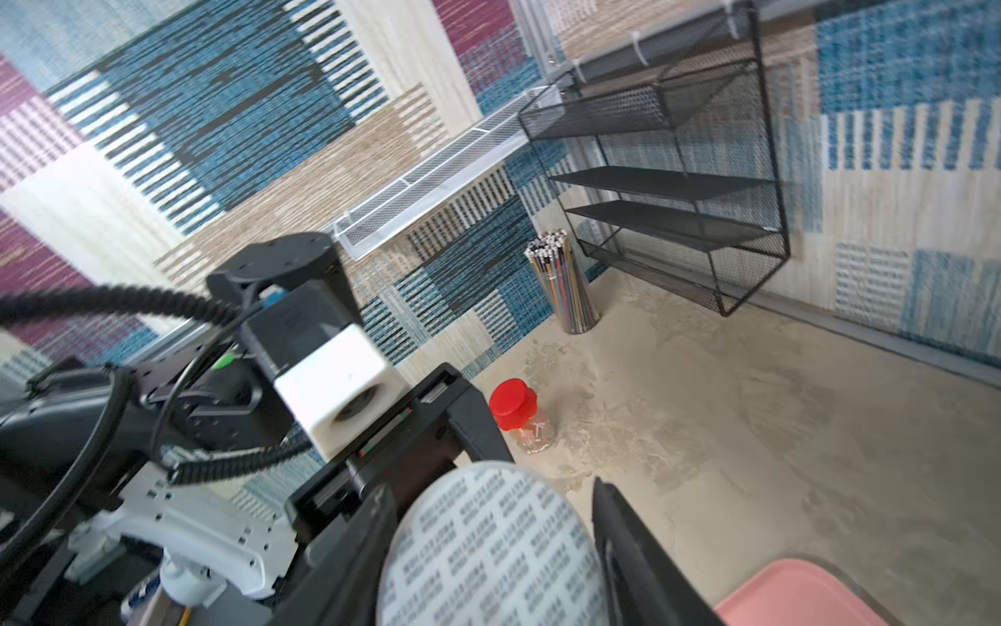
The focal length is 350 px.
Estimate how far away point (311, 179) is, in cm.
61.0
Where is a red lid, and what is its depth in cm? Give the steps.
Pixel: (512, 400)
Opposite edges: (496, 388), (528, 420)
Size in the image = √((528 − 496)² + (420 − 388)²) = 45 px
Real size ≈ 6.6 cm
Depth = focal length × real size / size in the image = 350 × 6.6 / 45 = 51.3 cm
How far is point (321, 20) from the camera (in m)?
0.54
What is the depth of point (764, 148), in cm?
45.1
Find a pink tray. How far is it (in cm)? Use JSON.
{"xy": [790, 594], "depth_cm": 31.3}
